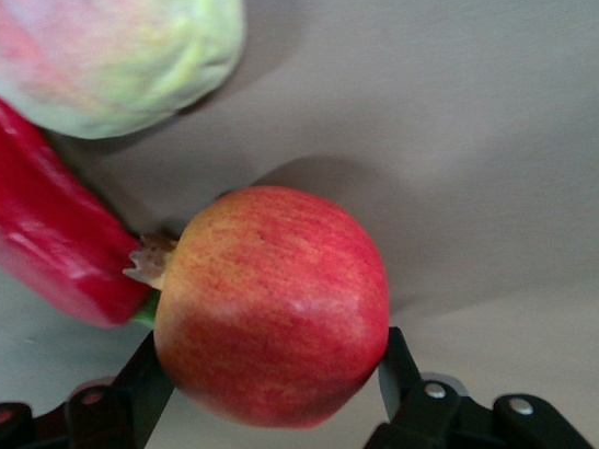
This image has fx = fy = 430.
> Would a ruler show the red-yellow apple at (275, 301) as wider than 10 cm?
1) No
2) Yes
1
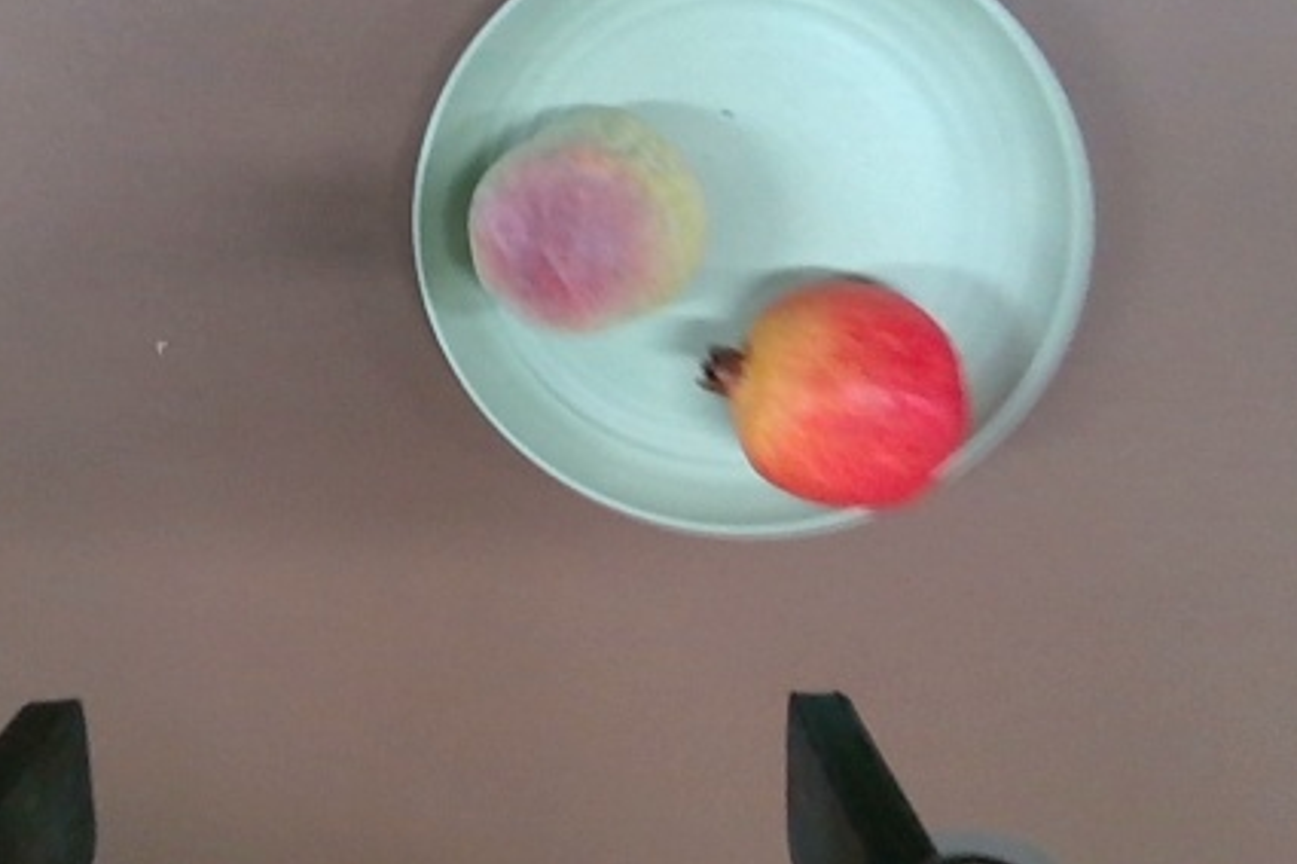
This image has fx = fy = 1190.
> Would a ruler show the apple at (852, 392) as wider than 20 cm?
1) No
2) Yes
1
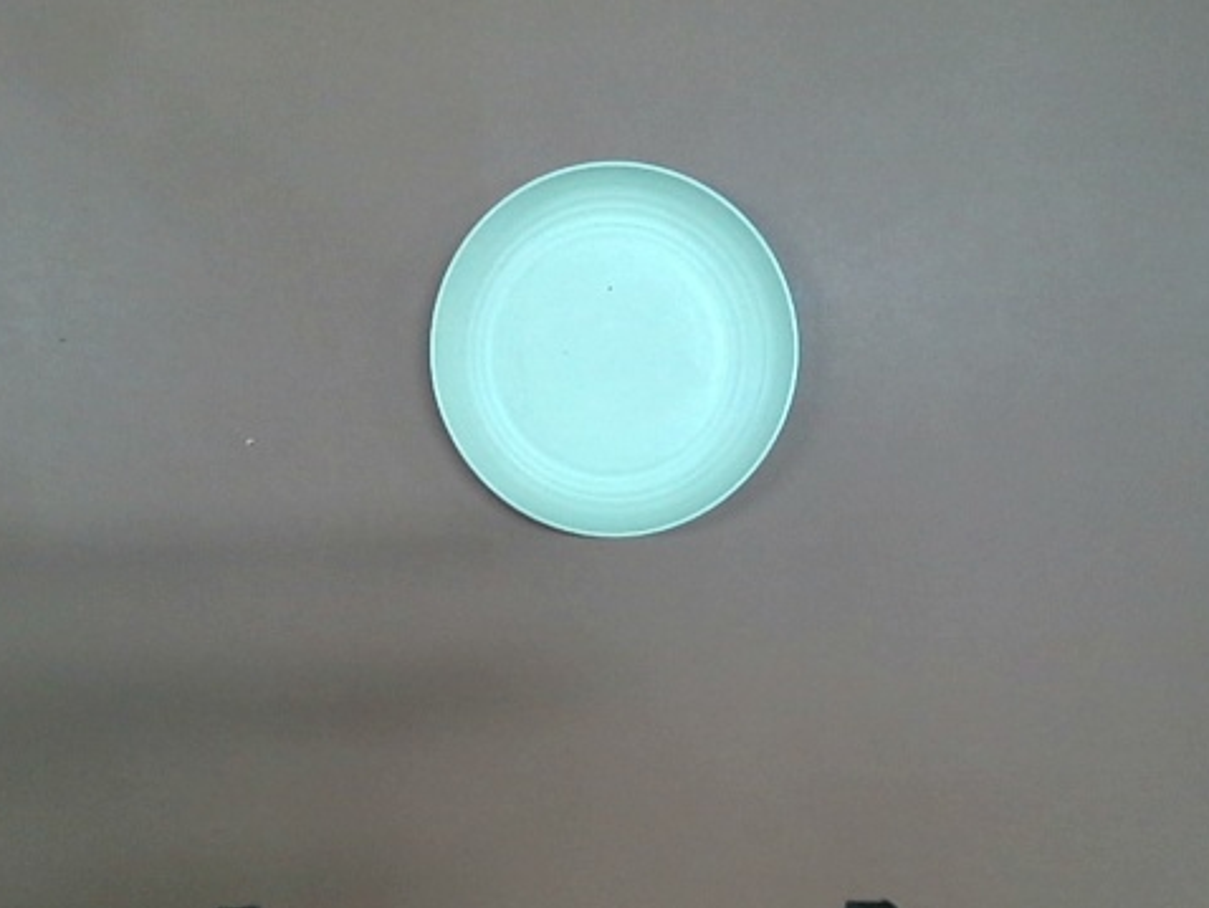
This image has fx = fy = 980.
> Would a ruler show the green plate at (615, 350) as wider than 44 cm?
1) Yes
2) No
2
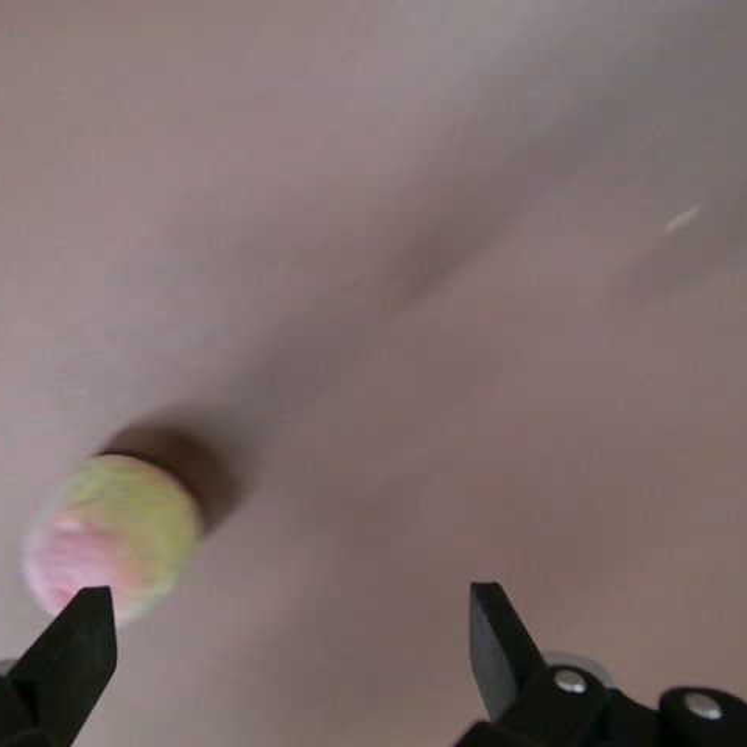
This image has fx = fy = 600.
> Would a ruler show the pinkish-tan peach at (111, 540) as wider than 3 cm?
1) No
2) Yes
2
